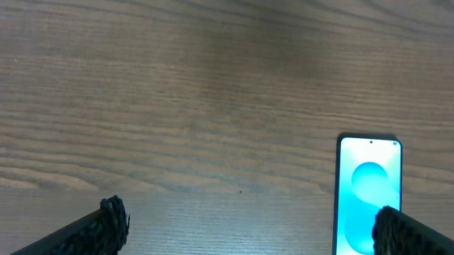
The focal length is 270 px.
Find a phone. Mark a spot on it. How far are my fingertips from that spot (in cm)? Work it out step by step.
Where the fingertips would meet: pixel (247, 222), depth ~ 9.5 cm
Phone: pixel (368, 172), depth ~ 29.7 cm
Ahead = object depth - fingertip depth = 29.7 - 9.5 = 20.2 cm
Right of the fingertips ~ 13.4 cm
Down from the fingertips ~ 1.5 cm
Straight-line distance = sqrt(ahead**2 + right**2 + down**2) = sqrt(20.2**2 + 13.4**2 + 1.5**2) = 24.3 cm
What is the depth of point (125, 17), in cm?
29.8
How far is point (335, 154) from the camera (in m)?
0.304
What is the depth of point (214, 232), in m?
0.285
